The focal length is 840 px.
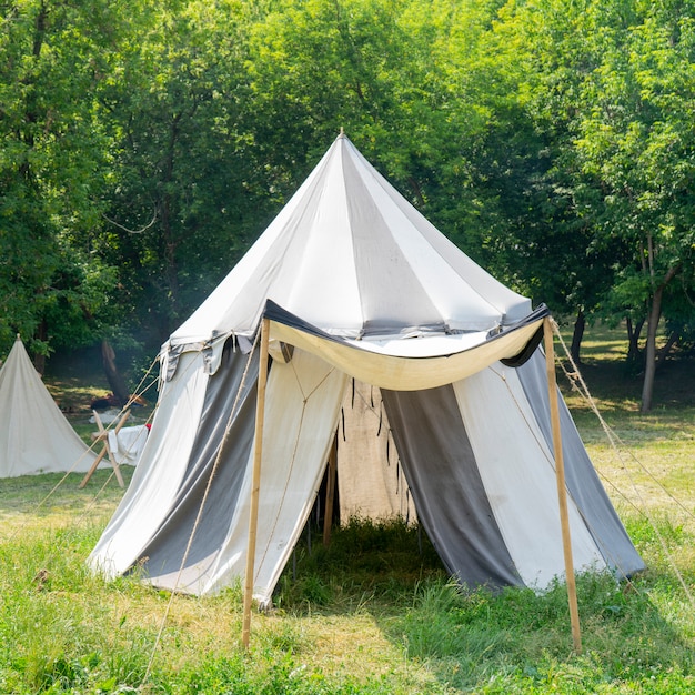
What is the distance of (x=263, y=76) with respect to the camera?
1723 cm

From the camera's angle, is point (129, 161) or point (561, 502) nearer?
point (561, 502)

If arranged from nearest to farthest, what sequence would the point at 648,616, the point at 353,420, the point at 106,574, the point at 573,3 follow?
the point at 648,616
the point at 106,574
the point at 353,420
the point at 573,3

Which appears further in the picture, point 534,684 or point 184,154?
point 184,154

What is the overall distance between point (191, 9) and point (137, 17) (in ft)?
15.8

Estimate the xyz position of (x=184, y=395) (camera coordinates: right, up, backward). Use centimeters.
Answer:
(-118, -35, -607)

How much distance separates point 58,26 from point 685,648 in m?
12.5

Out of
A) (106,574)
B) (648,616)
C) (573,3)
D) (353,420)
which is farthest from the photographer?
(573,3)

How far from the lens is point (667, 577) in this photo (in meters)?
5.46

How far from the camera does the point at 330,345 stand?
4.41 metres

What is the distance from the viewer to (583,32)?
55.0ft

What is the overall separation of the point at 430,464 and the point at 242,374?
4.51ft

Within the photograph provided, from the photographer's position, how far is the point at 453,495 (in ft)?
17.7

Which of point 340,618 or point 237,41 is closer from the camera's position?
point 340,618

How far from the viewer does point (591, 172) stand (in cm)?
1558

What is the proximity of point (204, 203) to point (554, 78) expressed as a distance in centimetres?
735

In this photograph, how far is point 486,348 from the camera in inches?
173

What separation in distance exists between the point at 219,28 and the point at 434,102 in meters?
4.73

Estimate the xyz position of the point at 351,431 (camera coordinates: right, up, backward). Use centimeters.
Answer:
(3, -73, -733)

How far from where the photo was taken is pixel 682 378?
62.4ft

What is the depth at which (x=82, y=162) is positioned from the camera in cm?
1222

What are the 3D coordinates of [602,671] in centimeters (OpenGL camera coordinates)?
(119, -151, -394)

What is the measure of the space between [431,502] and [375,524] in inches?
77.0
